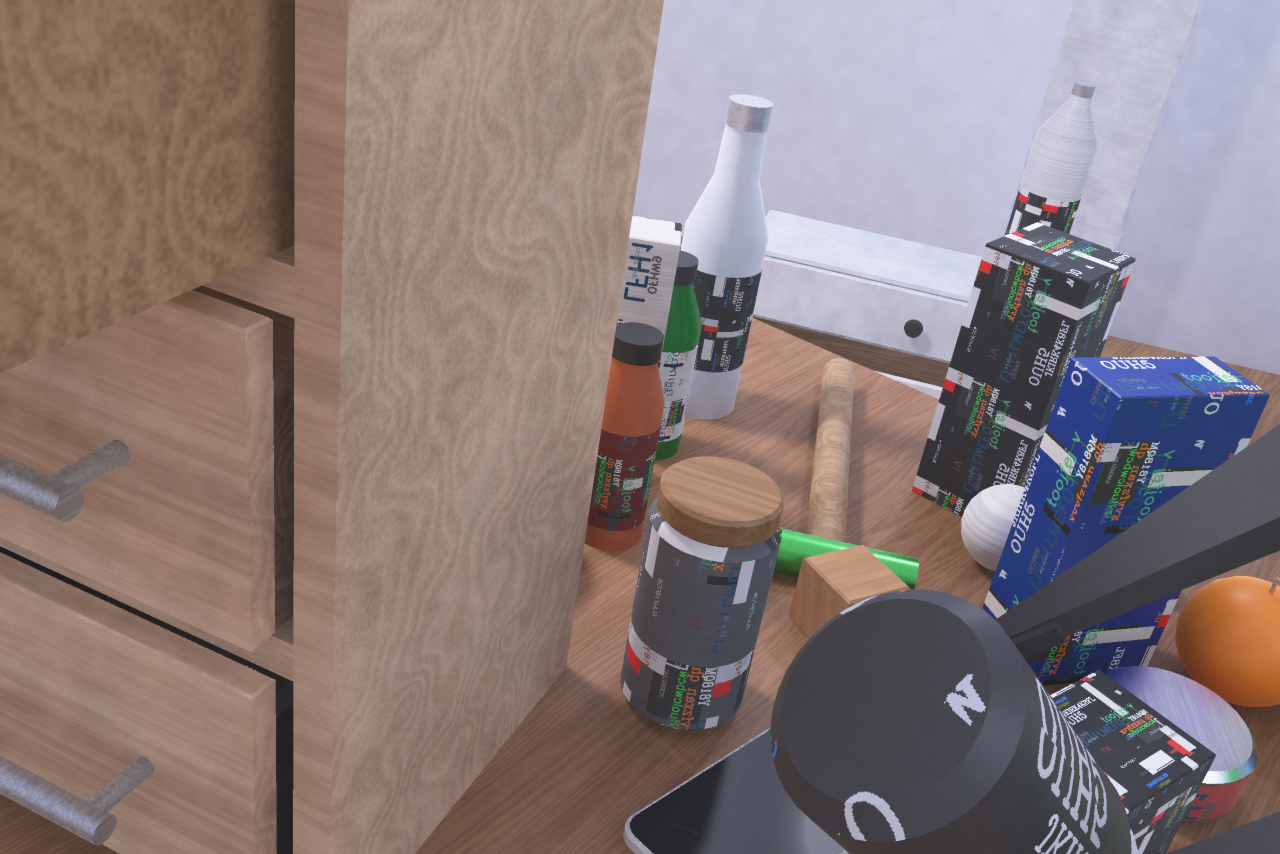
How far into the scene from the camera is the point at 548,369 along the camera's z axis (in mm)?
493

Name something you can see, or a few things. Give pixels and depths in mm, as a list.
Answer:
- bottle (728, 256): 843 mm
- box (1017, 358): 777 mm

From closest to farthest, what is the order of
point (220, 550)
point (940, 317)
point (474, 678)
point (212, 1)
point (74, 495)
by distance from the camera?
point (212, 1) → point (74, 495) → point (220, 550) → point (474, 678) → point (940, 317)

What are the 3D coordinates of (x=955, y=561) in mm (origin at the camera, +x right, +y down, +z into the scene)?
(205, 87, 790)

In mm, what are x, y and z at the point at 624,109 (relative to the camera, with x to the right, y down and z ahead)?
(-6, -125, 479)

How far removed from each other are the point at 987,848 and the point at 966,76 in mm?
2922

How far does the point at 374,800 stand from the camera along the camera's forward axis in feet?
1.55

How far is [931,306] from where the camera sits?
1799mm

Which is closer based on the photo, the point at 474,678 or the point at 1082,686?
the point at 474,678

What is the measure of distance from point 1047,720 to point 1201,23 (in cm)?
292.3

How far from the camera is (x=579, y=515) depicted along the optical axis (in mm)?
588

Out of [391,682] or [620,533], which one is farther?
[620,533]

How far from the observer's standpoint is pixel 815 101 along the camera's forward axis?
3066mm

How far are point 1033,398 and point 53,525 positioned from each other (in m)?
0.58

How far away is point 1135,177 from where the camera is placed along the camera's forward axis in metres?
2.54

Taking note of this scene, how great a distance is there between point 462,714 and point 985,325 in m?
0.44

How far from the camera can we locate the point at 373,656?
1.411 ft

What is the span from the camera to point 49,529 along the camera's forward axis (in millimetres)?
419
